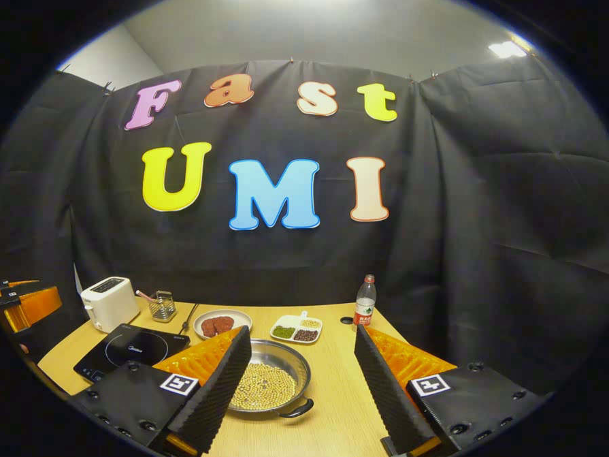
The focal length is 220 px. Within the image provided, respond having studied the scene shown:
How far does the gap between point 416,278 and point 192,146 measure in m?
1.142

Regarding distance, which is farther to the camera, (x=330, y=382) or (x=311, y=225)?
(x=311, y=225)

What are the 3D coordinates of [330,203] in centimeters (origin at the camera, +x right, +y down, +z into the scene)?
(10.0, -11.1, 83.5)

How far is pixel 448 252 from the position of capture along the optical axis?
77.7cm

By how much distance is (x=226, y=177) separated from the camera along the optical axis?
77.0cm

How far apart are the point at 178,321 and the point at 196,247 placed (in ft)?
1.110

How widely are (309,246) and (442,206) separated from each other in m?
0.638

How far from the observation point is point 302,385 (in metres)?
0.354

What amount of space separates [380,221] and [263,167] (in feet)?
1.735

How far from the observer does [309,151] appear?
31.59 inches

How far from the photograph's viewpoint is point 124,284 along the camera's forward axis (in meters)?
0.568

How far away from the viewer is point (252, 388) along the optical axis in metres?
0.371

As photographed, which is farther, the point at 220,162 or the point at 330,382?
the point at 220,162

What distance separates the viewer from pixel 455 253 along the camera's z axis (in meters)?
0.736

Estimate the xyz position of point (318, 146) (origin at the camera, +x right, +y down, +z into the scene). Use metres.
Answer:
(0.053, -0.369, 0.804)

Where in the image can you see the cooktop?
(130, 349)

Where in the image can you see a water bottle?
[364, 310]

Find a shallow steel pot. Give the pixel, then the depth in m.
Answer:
(273, 381), 0.403 m

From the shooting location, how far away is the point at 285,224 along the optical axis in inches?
32.26
